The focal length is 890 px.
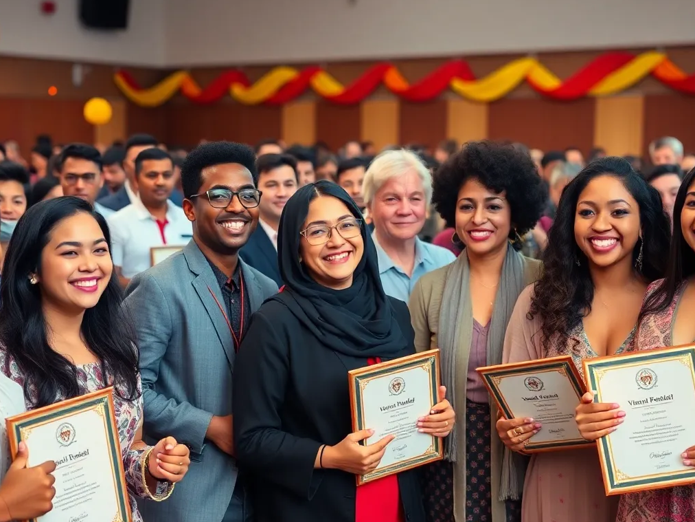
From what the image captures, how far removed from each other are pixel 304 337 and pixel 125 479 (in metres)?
0.63

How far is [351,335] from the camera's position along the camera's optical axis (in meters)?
2.58

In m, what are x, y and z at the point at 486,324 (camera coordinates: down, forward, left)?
(0.22, 3.09, -0.48)

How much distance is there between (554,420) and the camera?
8.85ft

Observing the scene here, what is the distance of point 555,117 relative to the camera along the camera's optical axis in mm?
15831

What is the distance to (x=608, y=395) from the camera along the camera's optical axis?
2439 mm

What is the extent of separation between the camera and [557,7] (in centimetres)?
1513

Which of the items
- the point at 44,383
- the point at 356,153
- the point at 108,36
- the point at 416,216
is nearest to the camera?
the point at 44,383

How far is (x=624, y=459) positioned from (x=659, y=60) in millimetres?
13175

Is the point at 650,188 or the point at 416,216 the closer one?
the point at 650,188

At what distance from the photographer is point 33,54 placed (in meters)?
17.8

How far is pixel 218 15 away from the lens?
19438mm

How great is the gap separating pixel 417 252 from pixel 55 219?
1.77 metres

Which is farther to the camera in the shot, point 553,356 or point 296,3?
point 296,3

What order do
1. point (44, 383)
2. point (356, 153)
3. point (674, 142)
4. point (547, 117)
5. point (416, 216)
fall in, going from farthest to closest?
point (547, 117)
point (356, 153)
point (674, 142)
point (416, 216)
point (44, 383)

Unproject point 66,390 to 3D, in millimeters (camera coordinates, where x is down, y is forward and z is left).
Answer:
(334, 2273, 727)

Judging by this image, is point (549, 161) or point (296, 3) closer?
point (549, 161)

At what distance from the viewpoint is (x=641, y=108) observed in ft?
49.3

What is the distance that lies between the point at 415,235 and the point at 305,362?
4.47 ft

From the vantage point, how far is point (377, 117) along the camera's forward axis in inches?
698

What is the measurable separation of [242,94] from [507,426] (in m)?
17.0

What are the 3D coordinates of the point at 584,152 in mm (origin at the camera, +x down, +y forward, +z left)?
(-1914, 15723, -4183)

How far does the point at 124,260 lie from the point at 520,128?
1189 centimetres
